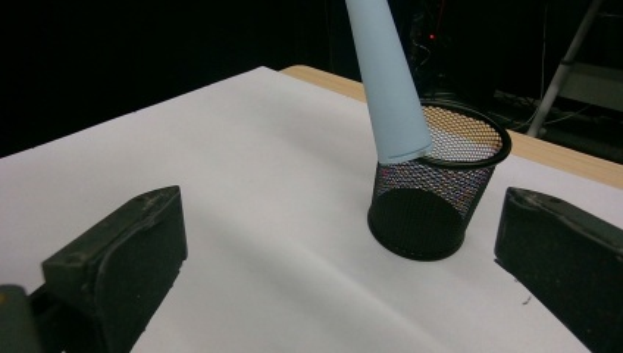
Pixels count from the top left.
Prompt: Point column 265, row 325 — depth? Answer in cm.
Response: 21.5 cm.

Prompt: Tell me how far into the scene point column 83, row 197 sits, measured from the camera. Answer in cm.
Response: 32.0 cm.

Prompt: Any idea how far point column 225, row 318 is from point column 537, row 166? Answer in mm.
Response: 347 mm.

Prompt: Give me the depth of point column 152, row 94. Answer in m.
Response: 0.840 m.

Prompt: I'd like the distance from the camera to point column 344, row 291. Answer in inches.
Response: 9.2 in.

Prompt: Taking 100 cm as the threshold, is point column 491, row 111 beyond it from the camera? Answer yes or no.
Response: Yes.

